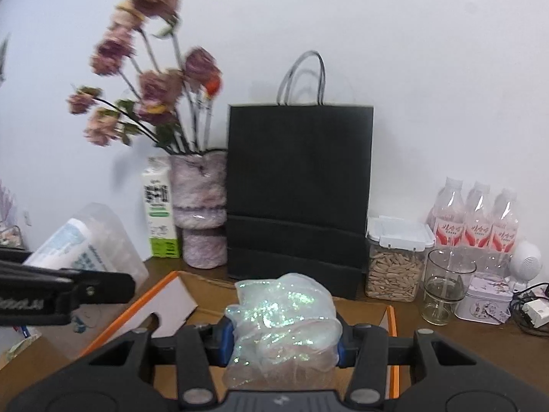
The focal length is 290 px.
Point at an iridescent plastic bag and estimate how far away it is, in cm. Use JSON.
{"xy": [287, 329], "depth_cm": 10.3}
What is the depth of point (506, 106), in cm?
36.6
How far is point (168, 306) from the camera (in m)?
0.40
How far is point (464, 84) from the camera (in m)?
0.38
